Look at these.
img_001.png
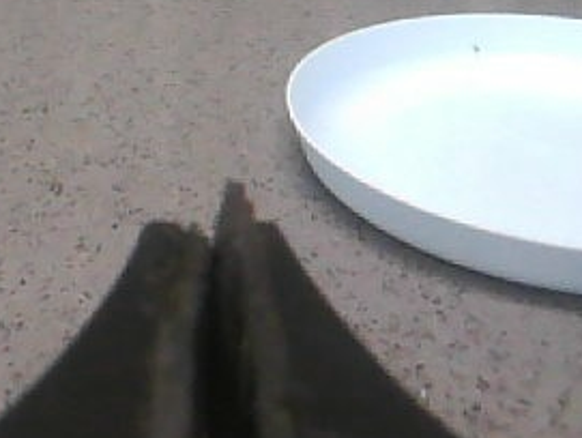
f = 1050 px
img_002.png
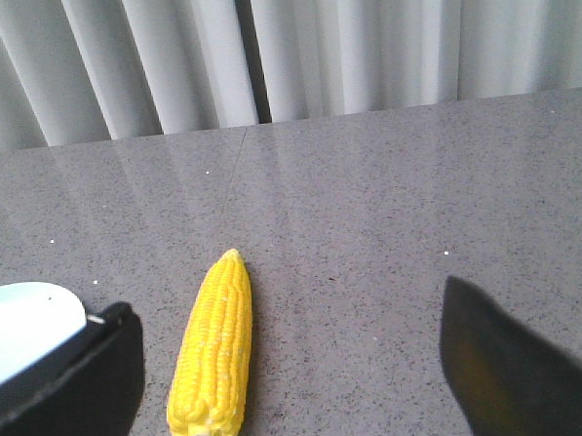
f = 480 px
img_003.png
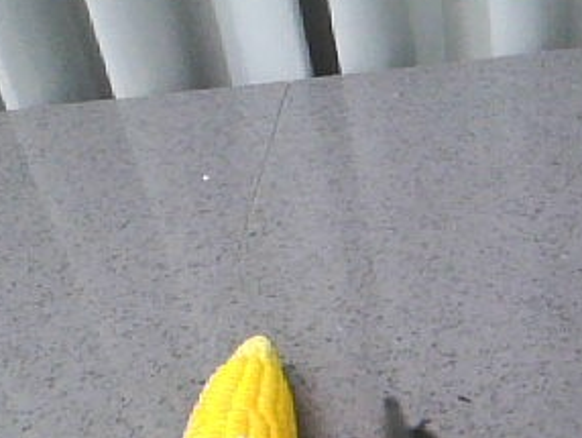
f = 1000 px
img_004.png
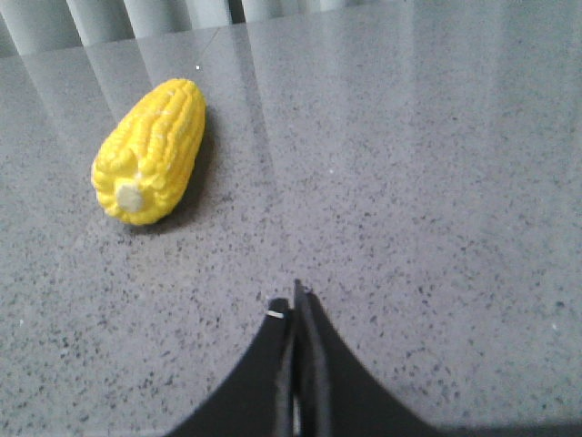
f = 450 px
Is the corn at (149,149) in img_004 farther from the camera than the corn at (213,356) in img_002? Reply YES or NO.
NO
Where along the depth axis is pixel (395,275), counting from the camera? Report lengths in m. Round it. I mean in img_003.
0.51
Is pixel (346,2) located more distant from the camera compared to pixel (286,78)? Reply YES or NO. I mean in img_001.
YES
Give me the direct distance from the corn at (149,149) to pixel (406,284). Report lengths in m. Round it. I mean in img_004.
0.15
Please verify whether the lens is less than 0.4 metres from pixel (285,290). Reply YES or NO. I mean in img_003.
NO
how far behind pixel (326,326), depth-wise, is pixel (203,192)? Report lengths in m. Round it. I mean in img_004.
0.19
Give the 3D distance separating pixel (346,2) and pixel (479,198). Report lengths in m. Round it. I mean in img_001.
0.20
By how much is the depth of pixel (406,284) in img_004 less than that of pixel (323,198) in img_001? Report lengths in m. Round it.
0.14
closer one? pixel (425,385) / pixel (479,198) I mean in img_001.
pixel (425,385)
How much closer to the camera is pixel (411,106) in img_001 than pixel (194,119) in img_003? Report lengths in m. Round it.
0.32
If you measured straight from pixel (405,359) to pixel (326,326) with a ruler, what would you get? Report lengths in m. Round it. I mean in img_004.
0.08
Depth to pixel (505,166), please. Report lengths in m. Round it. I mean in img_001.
0.36
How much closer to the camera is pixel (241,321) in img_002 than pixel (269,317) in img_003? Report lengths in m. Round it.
0.15
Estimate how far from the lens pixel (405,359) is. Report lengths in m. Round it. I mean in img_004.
0.16
